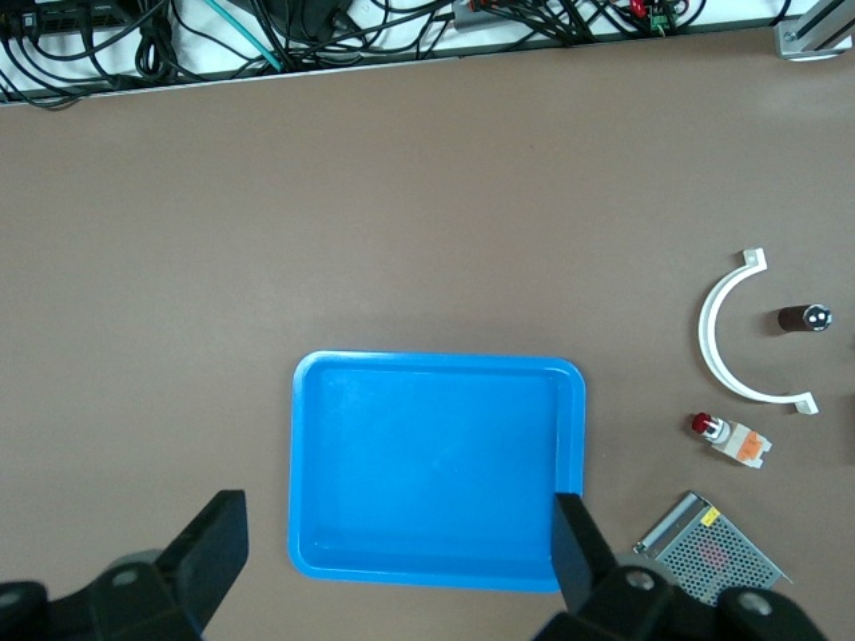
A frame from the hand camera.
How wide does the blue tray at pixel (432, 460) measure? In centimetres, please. 33.0 cm
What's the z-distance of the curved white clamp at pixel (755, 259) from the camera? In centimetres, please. 58.4 cm
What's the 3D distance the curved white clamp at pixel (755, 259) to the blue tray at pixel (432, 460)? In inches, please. 17.2 in
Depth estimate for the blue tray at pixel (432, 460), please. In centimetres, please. 61.5 cm
